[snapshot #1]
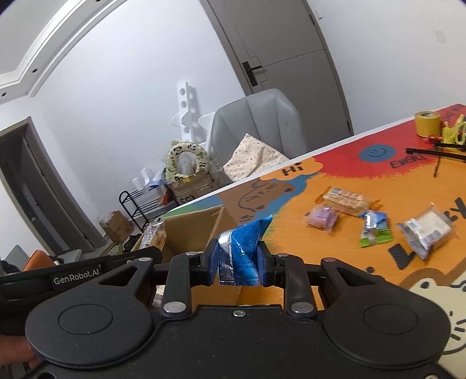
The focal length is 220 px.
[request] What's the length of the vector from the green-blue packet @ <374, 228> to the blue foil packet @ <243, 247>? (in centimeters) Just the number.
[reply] 22.2
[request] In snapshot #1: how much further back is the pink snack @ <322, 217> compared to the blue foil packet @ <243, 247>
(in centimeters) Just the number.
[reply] 18.8
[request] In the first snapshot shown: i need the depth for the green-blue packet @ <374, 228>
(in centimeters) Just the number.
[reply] 25.3
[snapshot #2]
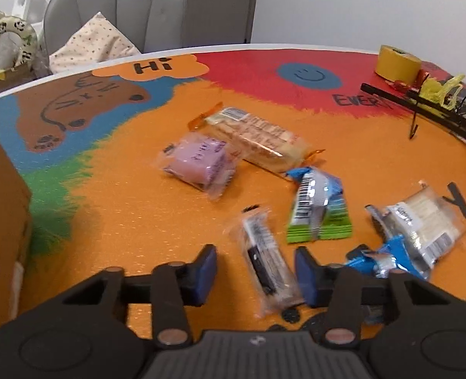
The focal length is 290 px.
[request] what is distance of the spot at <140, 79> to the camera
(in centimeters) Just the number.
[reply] 33.2
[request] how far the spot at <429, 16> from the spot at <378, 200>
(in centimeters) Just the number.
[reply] 81.3
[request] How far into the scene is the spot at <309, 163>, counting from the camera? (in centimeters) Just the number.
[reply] 22.6
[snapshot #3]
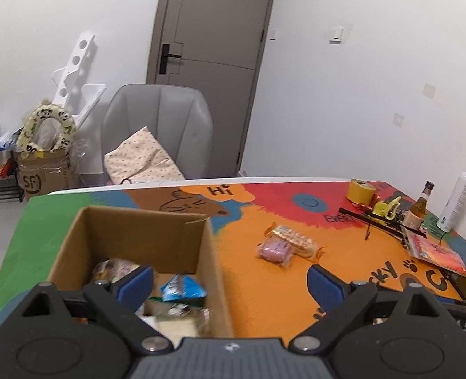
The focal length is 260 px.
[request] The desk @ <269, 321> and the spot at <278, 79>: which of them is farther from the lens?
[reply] spot at <278, 79>
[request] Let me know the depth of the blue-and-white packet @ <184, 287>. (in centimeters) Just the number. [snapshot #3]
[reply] 26.7
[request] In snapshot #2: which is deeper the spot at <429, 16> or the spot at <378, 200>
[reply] spot at <429, 16>
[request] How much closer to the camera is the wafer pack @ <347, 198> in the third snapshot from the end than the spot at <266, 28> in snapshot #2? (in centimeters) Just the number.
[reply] 125.3
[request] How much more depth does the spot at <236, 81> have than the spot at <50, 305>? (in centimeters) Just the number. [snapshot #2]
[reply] 27.2
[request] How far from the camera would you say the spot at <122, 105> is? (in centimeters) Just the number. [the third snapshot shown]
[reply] 96.4
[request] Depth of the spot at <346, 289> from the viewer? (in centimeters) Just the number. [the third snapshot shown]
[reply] 10.0
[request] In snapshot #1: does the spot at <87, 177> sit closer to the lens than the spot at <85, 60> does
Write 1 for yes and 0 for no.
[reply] 0
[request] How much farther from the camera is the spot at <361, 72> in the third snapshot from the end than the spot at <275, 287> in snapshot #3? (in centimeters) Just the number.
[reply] 84.8
